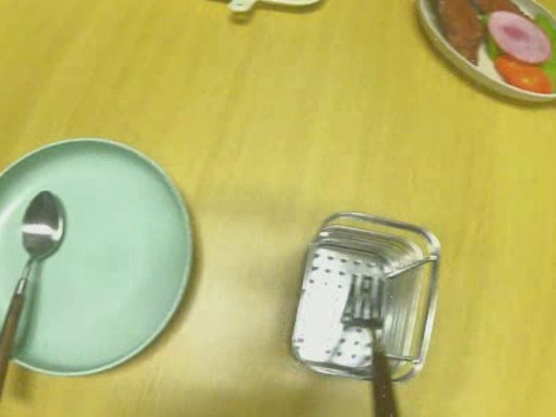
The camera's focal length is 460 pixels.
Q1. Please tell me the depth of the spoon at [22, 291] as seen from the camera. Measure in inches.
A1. 12.2 inches

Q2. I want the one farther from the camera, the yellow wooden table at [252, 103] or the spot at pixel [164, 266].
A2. the yellow wooden table at [252, 103]

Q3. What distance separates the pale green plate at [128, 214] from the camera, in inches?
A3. 14.2 inches

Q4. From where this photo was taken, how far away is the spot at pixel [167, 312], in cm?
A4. 31.9 centimetres

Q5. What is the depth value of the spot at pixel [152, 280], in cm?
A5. 34.0 centimetres

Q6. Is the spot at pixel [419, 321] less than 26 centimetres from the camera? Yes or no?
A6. no

